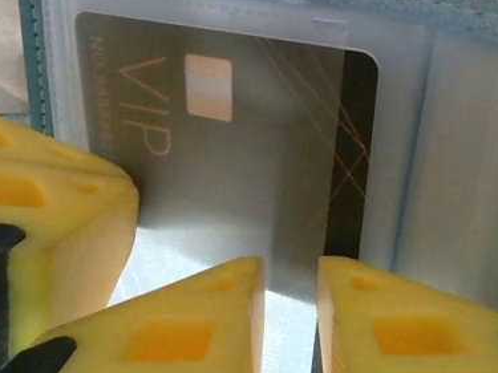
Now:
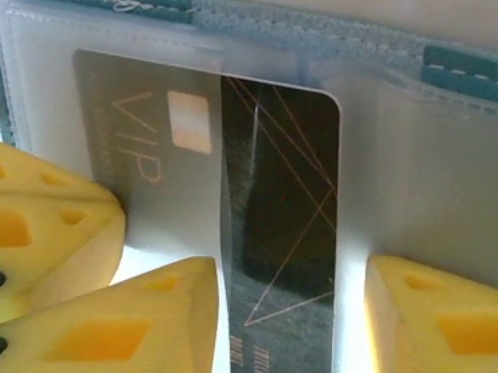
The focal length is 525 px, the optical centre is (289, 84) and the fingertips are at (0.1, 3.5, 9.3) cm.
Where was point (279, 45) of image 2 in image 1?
[412, 19]
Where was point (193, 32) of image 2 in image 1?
[308, 5]
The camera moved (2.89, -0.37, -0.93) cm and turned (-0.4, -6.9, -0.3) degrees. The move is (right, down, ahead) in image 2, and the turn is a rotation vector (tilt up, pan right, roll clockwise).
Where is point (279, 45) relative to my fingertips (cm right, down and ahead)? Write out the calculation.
Match in image 1: (412, 19)
Lens distortion: small
Corrected for the turn = (412, 19) rotated by (0.4, 6.9, 0.3) degrees = (481, 14)
Shift in x = 481 - 279 = 202 px
Pixels from centre = 481 - 289 = 192 px
Depth = (focal length × move right - pixels from centre × move ahead) / shift = (525 × 2.89 - 192 × (-0.93)) / 202 = (1517.25 - (-178.56)) / 202 = 1695.81 / 202 = 8.4 cm
Right of the camera = (x - centre x) × depth / focal length = (279 - 289) × 8.4 / 525 = -0.2 cm
Down from the camera = (y - centre y) × depth / focal length = (45 - 84) × 8.4 / 525 = -0.6 cm
Offset = (right, down, depth) - fingertips = (-0.2, -0.6, 8.4) - (0.1, 3.5, 9.3) = (-0.3, -4.1, -0.9) cm
Between the fingers? no
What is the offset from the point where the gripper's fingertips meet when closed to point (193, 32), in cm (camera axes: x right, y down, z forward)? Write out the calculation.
Match in image 1: (308, 5)
Lens distortion: small
Corrected for the turn = (308, 5) rotated by (0.4, 6.9, 0.3) degrees = (372, 1)
Shift in x = 372 - 193 = 179 px
Pixels from centre = 372 - 289 = 83 px
Depth = (focal length × move right - pixels from centre × move ahead) / shift = (525 × 2.89 - 83 × (-0.93)) / 179 = (1517.25 - (-77.19)) / 179 = 1594.44 / 179 = 8.9 cm
Right of the camera = (x - centre x) × depth / focal length = (193 - 289) × 8.9 / 525 = -1.6 cm
Down from the camera = (y - centre y) × depth / focal length = (32 - 84) × 8.9 / 525 = -0.9 cm
Offset = (right, down, depth) - fingertips = (-1.6, -0.9, 8.9) - (0.1, 3.5, 9.3) = (-1.7, -4.4, -0.4) cm
Between the fingers? no
